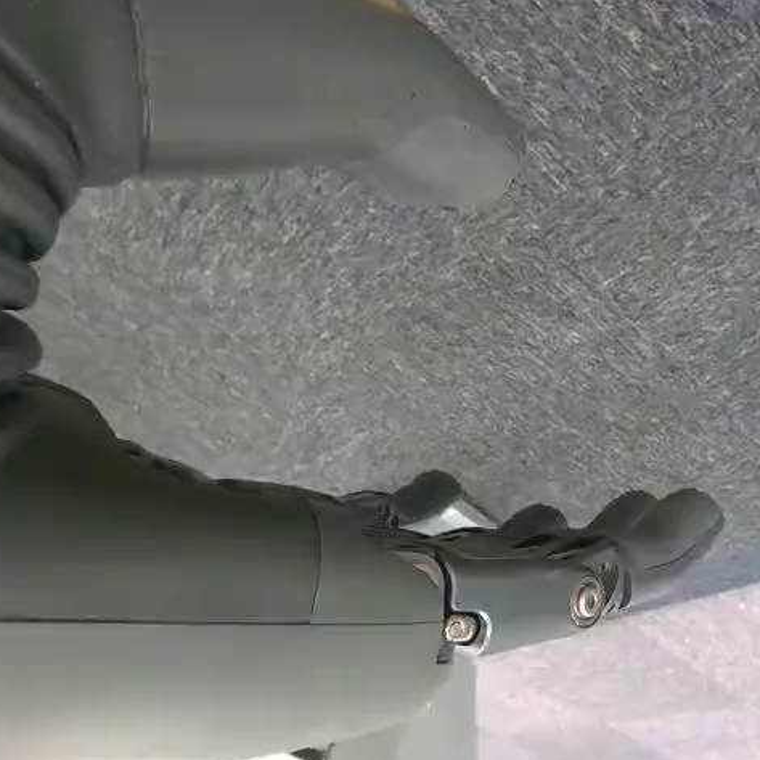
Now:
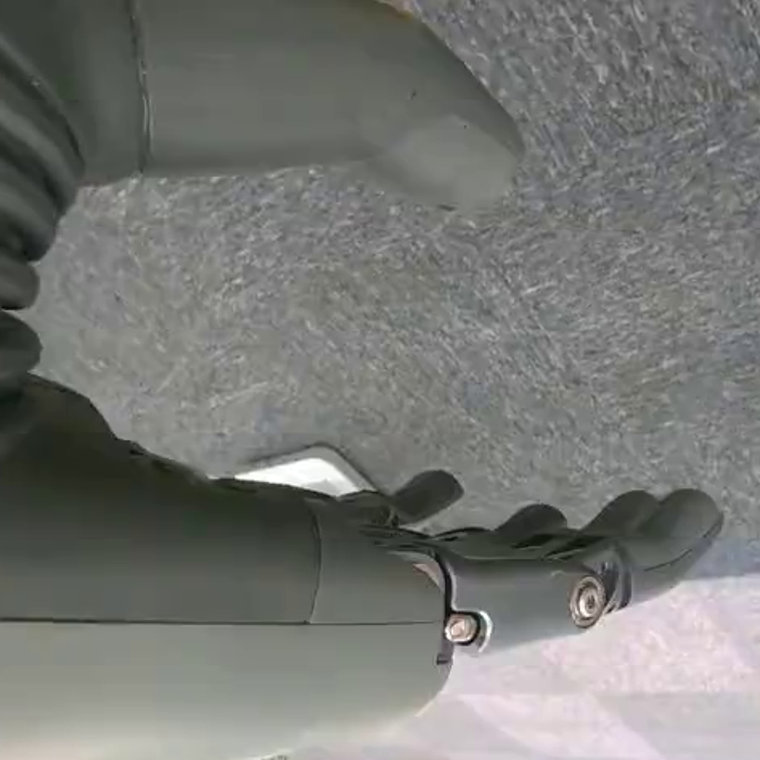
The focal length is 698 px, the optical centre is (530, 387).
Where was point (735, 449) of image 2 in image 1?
out of view
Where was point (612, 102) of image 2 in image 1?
[652, 65]
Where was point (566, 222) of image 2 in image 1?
[629, 203]
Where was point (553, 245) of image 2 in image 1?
[621, 229]
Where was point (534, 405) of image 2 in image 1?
[633, 403]
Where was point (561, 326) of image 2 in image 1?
[646, 314]
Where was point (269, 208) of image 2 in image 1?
[339, 255]
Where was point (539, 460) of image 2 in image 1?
[649, 459]
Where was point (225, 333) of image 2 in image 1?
[322, 389]
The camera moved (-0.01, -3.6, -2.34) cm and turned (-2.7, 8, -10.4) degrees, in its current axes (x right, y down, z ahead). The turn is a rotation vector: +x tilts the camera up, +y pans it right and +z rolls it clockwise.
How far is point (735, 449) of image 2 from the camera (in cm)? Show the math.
Match in image 1: out of view, so can't triangulate
Estimated depth ≈ 91.7 cm
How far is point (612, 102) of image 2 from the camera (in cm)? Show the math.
Match in image 1: (652, 65)
Lens distortion: small
With the camera's turn undone = (652, 65) rotated by (2.7, -8, 10.4) degrees = (614, 50)
Parallax in y = 50 - 102 = -52 px
Pixels from centre = 50 - 387 = -337 px
Depth = (focal length × move down - pixels from centre × move ahead) / parallax = (698 × (-3.6) - (-337) × (-2.34)) / (-52) = (-2512.8 - 788.58) / (-52) = -3301.38 / (-52) = 63.5 cm
